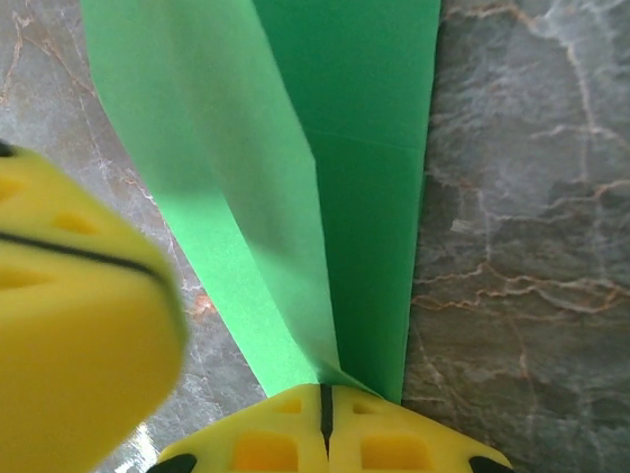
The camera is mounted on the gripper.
Is the surface at [321, 60] set back farther from the camera than the surface at [2, 264]?
=> yes
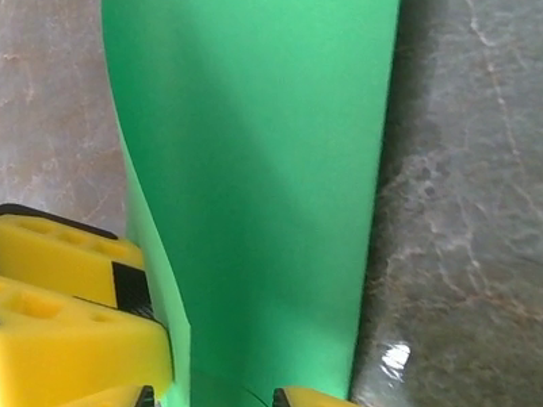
Is the surface at [500, 402] set back farther from the camera than the surface at [49, 141]?
=> no
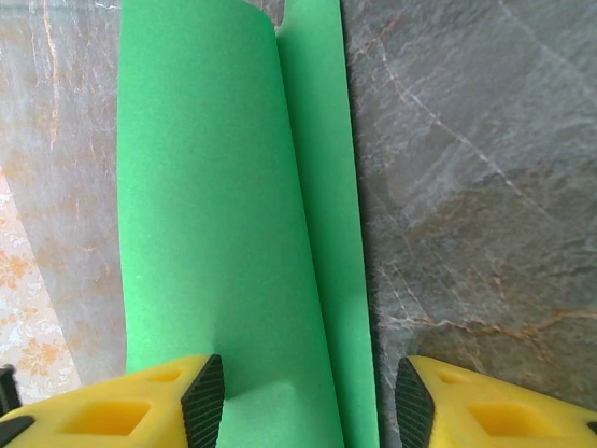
Is the surface at [303, 367] set back farther from the camera than the surface at [489, 72]?
=> yes
